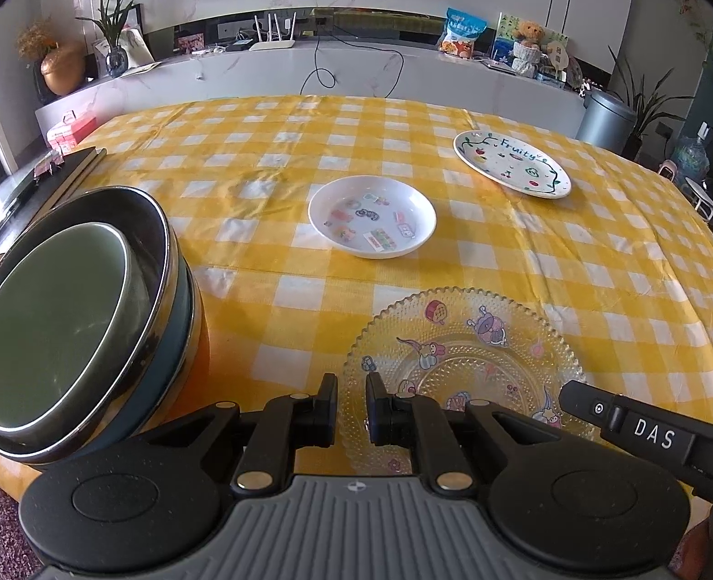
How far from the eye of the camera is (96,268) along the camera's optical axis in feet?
0.378

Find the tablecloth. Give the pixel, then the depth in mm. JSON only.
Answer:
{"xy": [263, 146], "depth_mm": 336}

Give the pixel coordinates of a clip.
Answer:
(47,166)

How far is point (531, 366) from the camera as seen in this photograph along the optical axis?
6.68 inches

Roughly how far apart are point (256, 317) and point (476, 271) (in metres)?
0.153

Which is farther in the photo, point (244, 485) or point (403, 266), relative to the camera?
point (403, 266)

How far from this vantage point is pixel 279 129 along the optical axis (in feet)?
1.196

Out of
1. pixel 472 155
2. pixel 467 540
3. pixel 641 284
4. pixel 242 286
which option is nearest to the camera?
pixel 467 540

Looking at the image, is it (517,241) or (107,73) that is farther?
(107,73)

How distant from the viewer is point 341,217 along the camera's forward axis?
255 millimetres

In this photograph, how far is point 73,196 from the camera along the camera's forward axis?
0.284 metres

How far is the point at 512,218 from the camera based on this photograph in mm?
278

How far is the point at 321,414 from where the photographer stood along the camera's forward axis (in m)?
0.101

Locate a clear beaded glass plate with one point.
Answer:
(468,343)

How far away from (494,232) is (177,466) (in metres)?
0.269

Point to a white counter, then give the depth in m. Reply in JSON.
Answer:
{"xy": [354, 73], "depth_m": 1.214}

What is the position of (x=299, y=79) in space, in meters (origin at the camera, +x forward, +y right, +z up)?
(1.233, -0.239, 0.894)

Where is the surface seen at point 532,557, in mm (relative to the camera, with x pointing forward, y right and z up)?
(36, 28, -42)

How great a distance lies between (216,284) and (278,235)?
6.0cm

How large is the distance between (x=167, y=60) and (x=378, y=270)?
5.792ft

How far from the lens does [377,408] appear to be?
0.108 metres

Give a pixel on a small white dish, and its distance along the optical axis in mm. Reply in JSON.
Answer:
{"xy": [372, 217], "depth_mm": 258}

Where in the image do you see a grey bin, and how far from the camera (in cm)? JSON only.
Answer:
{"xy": [605, 119], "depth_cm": 102.6}
